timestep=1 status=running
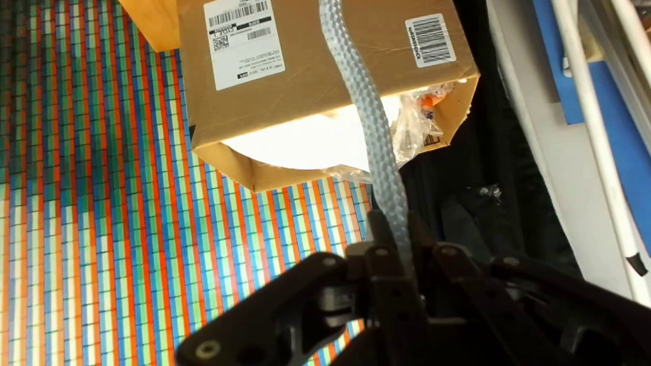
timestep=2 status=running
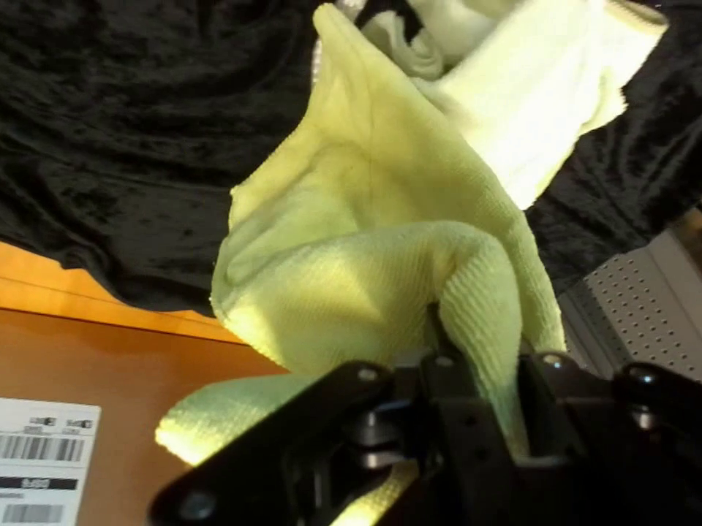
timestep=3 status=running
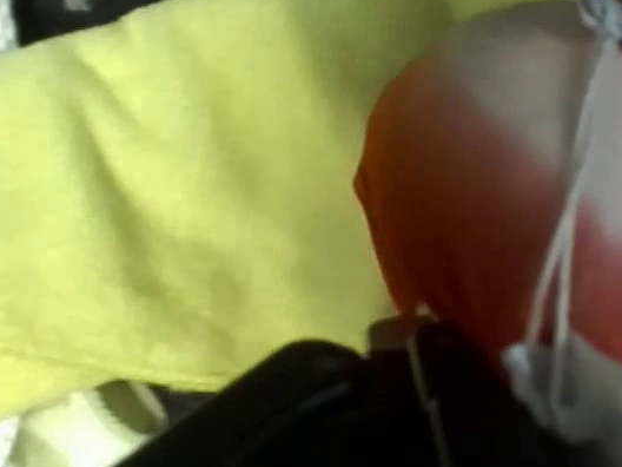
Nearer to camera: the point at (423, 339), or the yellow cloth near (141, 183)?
Closer: the point at (423, 339)
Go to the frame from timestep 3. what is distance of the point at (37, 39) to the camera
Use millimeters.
222mm from the camera.
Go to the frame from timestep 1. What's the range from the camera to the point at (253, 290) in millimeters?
The point at (253, 290) sits about 917mm away.
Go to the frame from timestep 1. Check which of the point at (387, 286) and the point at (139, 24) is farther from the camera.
The point at (139, 24) lies farther out.
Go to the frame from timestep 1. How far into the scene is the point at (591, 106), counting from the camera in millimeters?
Depth: 950mm.
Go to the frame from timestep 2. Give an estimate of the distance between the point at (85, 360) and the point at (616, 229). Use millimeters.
About 460mm.
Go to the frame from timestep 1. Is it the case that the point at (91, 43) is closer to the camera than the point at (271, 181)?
no
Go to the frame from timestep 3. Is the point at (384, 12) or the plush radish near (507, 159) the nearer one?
The plush radish near (507, 159), it seems.
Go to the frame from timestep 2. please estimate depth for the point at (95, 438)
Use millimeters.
Somewhere near 428mm.
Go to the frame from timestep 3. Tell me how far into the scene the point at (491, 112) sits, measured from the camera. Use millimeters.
I'd estimate 125mm.
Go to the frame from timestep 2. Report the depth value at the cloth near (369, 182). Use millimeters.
Around 206mm.
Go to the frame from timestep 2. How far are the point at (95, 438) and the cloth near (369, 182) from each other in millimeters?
Best guess: 348mm.
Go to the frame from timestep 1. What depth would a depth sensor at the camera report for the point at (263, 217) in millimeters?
Somewhere near 962mm.
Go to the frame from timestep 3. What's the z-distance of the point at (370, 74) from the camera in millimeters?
Approximately 203mm.
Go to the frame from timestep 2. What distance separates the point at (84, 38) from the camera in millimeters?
297mm from the camera.
